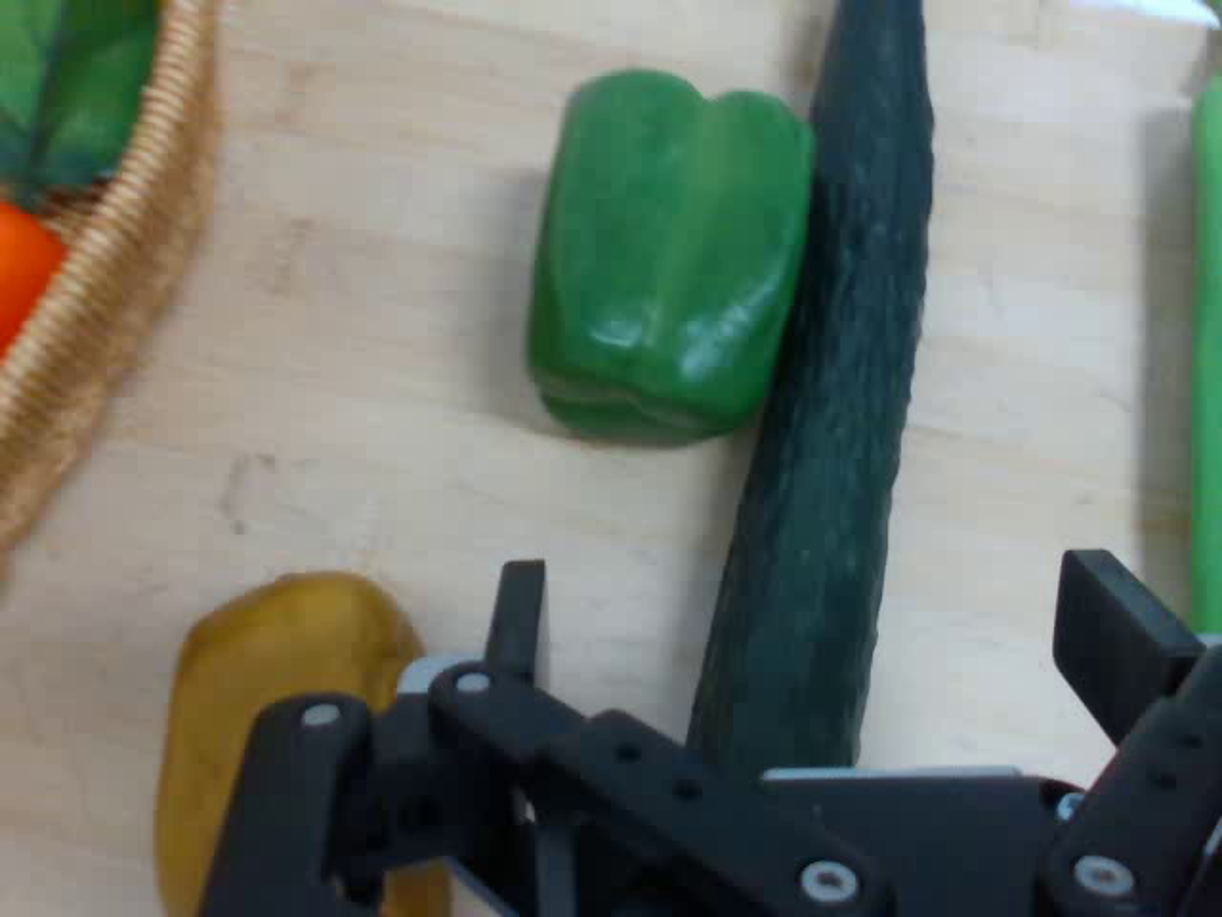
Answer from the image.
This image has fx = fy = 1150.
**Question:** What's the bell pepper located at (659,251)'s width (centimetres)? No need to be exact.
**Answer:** ~6 centimetres

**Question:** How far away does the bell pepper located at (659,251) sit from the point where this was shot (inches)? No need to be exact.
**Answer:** ~10 inches

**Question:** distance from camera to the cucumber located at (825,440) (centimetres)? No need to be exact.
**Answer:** ~26 centimetres

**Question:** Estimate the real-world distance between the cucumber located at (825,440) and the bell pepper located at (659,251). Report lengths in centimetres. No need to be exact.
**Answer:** ~6 centimetres

